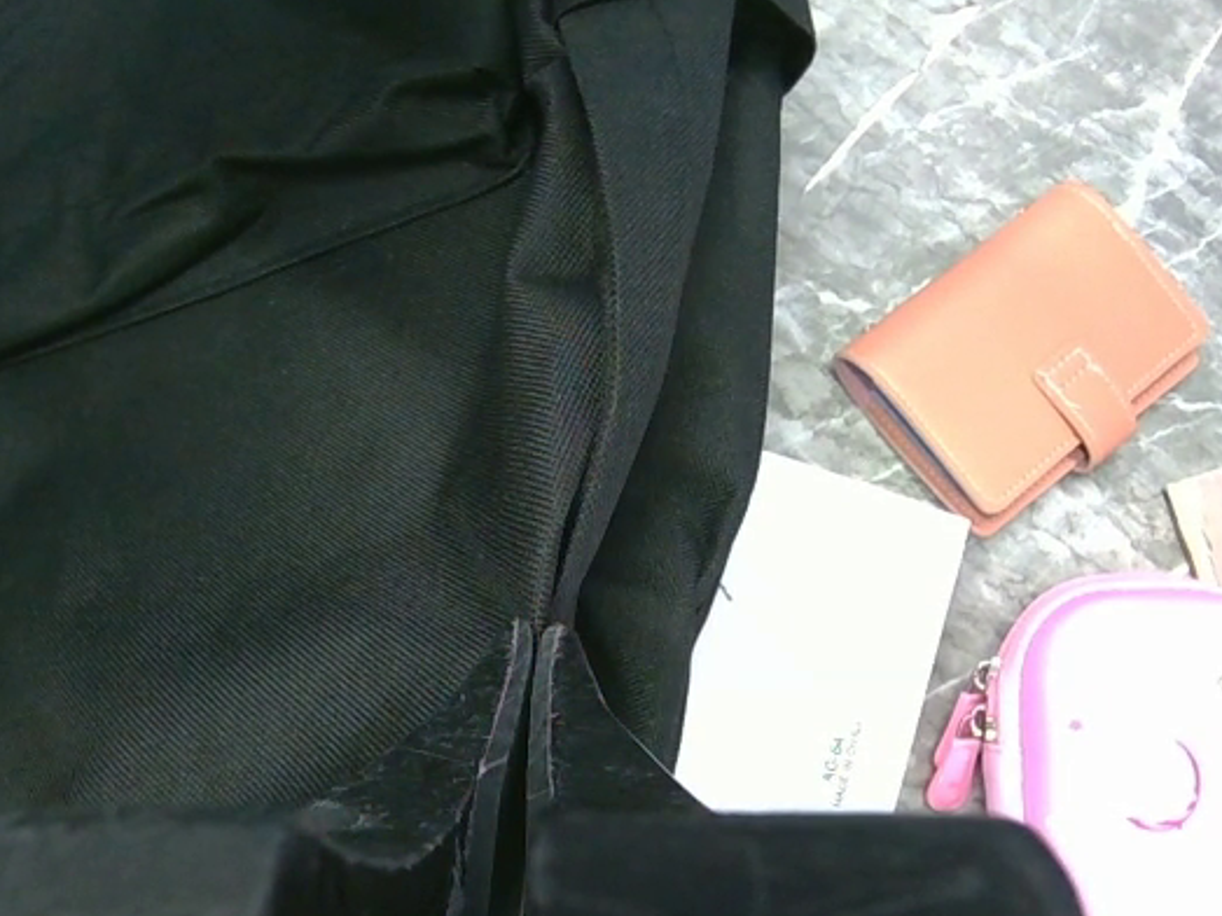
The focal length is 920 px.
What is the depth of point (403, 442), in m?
0.220
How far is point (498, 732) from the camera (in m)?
0.098
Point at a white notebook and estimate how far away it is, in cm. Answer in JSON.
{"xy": [821, 634], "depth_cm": 26.1}
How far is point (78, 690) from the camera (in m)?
0.223
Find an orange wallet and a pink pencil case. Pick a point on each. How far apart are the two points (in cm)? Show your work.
Orange wallet: pixel (1019, 354), depth ≈ 29.9 cm
Pink pencil case: pixel (1113, 751), depth ≈ 26.8 cm
Offset in the image plane ≈ 12.4 cm
Depth offset = 29.9 − 26.8 = 3.1 cm
Total distance = √(offset in the image plane² + depth offset²) = √(12.4² + 3.1²) = 12.8 cm
